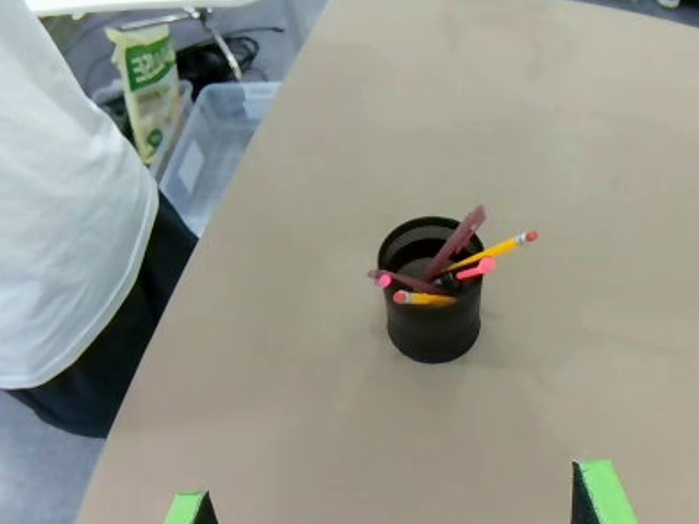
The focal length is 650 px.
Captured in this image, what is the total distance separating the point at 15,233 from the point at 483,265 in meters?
0.462

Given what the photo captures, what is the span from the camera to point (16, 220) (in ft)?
1.983

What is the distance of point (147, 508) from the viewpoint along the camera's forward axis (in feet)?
1.662

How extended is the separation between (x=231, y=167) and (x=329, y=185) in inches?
54.46

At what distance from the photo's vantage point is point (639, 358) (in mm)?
524

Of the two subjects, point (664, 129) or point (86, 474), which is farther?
point (86, 474)

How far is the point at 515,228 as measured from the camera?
2.019 ft

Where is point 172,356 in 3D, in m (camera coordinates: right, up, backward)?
(-0.165, -0.086, -0.584)

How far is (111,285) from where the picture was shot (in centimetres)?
74.7

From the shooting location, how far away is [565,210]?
2.034 ft

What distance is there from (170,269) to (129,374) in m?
0.161

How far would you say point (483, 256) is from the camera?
0.470m

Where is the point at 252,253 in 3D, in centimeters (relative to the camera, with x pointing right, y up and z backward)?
(-9.5, 0.9, -63.6)

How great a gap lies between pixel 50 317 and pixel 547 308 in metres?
0.528

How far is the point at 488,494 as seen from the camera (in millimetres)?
479

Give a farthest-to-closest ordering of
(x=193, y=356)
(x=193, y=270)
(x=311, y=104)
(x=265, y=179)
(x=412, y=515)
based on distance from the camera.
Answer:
(x=311, y=104) → (x=265, y=179) → (x=193, y=270) → (x=193, y=356) → (x=412, y=515)

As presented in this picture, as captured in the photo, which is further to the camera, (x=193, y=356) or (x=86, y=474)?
(x=86, y=474)
